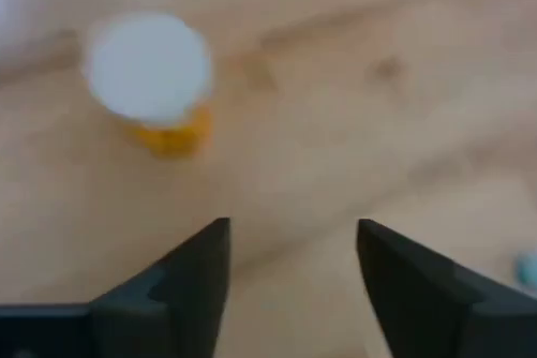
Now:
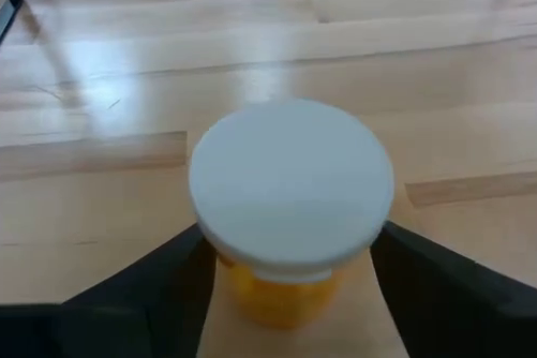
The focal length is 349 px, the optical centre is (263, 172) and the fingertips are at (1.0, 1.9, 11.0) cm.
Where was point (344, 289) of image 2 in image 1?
[217, 128]
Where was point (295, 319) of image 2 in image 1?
[187, 149]
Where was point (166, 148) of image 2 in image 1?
[58, 49]
